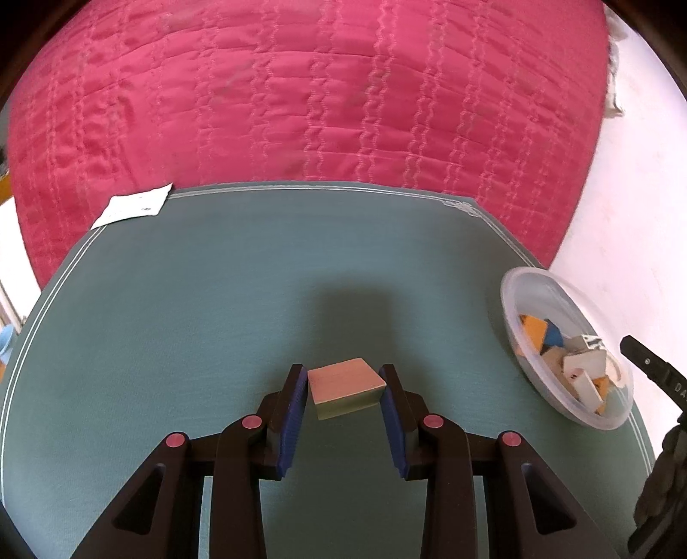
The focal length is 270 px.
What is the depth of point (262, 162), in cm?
40.9
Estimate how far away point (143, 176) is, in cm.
34.8
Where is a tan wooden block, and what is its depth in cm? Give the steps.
Location: (347, 387)
Endpoints: (312, 395), (380, 378)
Apparent span = sqrt((380 - 312)**2 + (395 - 378)**2) = 70 px
Actual span ~ 3.1 cm
Depth = focal length * actual span / apparent span = 270 * 3.1 / 70 = 12.0 cm
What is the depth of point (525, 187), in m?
0.529
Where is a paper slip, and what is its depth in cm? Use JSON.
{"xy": [139, 204], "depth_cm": 33.0}
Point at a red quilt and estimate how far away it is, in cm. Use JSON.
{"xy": [480, 99], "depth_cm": 37.4}
